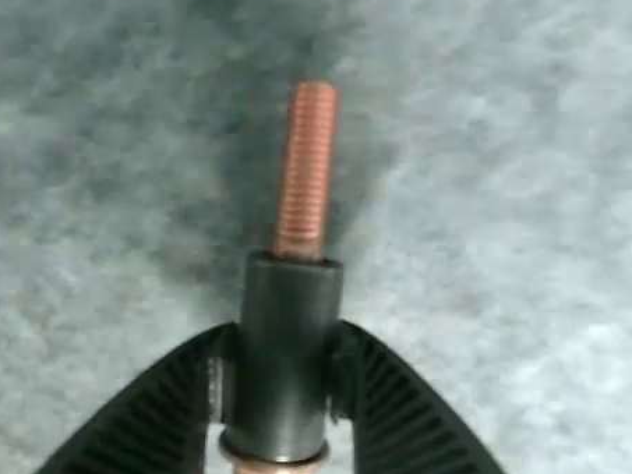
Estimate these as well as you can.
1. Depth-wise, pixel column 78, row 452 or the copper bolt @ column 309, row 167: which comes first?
pixel column 78, row 452
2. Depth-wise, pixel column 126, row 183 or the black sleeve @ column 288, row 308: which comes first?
black sleeve @ column 288, row 308
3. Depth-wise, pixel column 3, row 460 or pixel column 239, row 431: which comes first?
pixel column 239, row 431
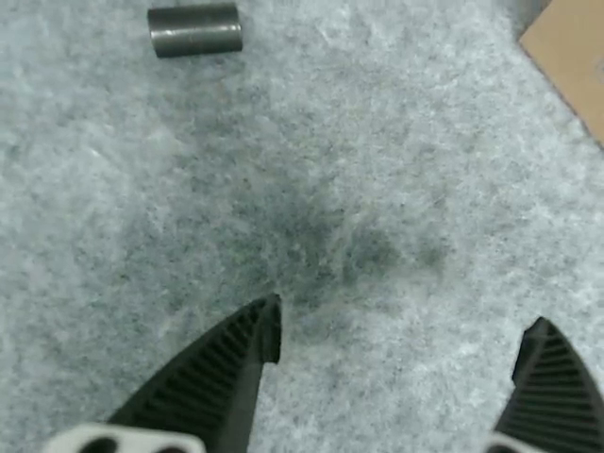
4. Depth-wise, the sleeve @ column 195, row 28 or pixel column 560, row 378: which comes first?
pixel column 560, row 378
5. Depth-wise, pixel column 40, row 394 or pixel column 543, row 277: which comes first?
pixel column 40, row 394
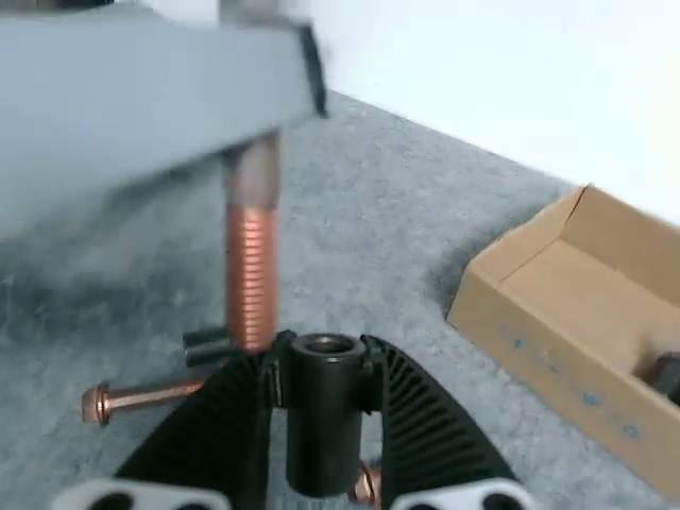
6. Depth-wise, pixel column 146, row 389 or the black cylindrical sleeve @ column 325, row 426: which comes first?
black cylindrical sleeve @ column 325, row 426
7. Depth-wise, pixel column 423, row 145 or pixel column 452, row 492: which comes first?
pixel column 452, row 492
